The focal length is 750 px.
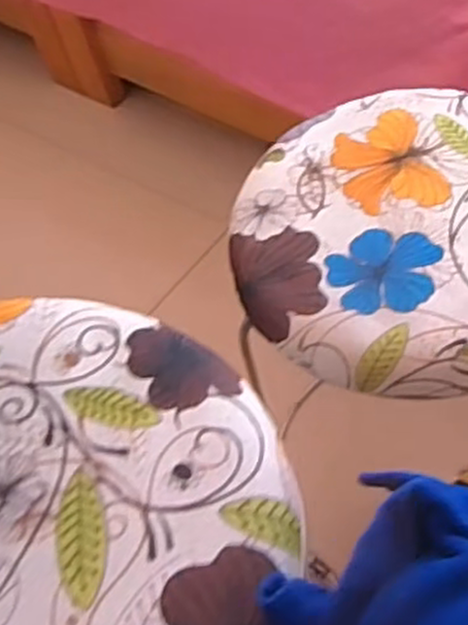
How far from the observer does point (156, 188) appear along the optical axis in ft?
3.92

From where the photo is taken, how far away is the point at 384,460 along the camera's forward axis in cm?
101.7

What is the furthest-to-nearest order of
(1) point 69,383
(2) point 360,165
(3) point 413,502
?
(2) point 360,165, (1) point 69,383, (3) point 413,502

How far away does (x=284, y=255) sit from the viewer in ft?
1.76

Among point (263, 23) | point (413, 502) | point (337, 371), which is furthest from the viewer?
point (263, 23)

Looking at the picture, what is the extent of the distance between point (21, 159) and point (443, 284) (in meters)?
0.95

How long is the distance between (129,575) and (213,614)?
0.137 ft

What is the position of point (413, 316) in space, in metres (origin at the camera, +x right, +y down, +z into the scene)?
(0.120, 0.003, 0.490)

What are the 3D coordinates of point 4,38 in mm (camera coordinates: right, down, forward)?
(-403, -488, 1471)

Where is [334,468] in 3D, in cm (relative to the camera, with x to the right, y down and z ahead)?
(14.2, 21.8, 102.5)

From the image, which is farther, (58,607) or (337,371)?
(337,371)

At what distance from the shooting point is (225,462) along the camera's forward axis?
35.7 centimetres

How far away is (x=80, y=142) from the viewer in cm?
129.1

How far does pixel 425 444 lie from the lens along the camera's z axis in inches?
39.47

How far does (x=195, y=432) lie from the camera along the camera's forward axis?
36.9cm

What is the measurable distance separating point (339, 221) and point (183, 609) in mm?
314

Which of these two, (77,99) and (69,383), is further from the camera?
(77,99)

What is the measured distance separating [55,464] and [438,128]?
0.39m

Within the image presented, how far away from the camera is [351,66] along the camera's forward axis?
857 mm

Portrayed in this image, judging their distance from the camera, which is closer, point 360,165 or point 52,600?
point 52,600

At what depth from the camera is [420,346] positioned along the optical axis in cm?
47.8

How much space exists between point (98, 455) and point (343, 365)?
189mm

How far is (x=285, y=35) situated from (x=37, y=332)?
615 millimetres
